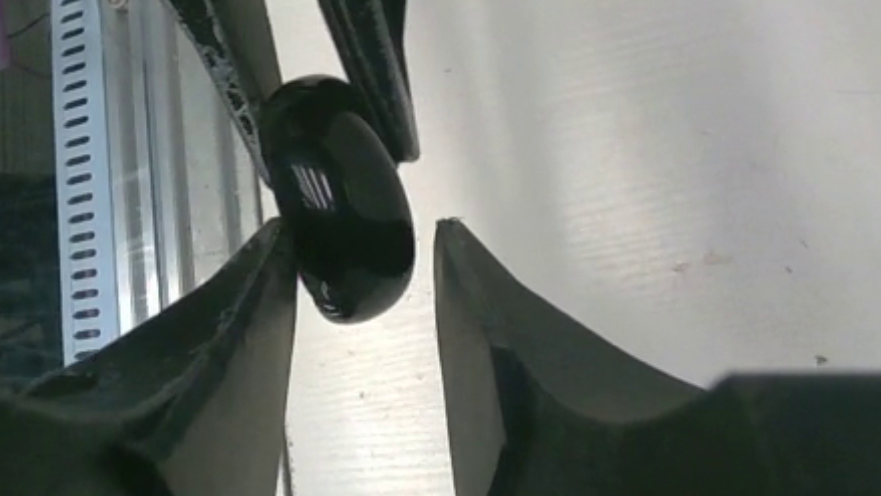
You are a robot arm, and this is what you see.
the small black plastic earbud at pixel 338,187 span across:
23 millimetres
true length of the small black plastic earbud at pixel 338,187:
48 millimetres
